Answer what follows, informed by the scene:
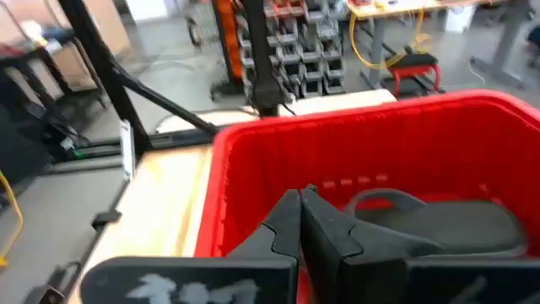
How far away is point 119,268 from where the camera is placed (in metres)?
0.03

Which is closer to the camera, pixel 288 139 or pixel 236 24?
pixel 288 139

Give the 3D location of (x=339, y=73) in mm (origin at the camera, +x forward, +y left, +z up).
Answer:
(2337, -595, 692)

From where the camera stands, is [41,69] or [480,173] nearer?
[480,173]

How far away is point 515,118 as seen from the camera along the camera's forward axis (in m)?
0.37

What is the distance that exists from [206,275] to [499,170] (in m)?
0.51

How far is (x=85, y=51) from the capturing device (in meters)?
0.58

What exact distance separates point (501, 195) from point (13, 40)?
3.39 meters

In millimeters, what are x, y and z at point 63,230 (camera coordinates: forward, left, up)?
(1694, 1302, -476)

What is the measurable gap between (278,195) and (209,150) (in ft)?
1.00

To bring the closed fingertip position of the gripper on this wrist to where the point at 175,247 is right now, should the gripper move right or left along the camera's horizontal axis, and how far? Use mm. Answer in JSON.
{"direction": "left", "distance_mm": 186}

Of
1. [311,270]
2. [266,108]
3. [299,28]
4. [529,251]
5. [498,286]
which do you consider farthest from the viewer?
[299,28]

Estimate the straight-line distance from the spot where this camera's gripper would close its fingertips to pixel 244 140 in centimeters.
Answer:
31.9

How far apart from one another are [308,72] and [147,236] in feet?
6.89

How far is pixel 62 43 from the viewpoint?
252.1cm

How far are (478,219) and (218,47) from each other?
306.1 centimetres

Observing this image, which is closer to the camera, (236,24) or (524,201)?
(524,201)

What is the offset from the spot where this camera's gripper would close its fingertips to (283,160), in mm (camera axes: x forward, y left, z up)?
(343, -10, 9)

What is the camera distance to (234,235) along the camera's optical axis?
328mm

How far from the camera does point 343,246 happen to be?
0.201 ft

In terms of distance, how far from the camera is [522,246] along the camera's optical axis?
1.010ft

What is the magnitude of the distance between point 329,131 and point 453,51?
366.5 centimetres

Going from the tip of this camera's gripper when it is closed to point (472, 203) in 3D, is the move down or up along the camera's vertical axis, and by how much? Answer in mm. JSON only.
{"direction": "down", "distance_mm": 47}

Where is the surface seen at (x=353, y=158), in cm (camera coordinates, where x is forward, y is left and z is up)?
(45.9, -13.9, -0.7)

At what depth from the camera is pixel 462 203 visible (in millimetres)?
369

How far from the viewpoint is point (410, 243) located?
0.32 meters

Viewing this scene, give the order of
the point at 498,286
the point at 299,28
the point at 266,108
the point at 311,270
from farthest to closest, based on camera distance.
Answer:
the point at 299,28 → the point at 266,108 → the point at 311,270 → the point at 498,286
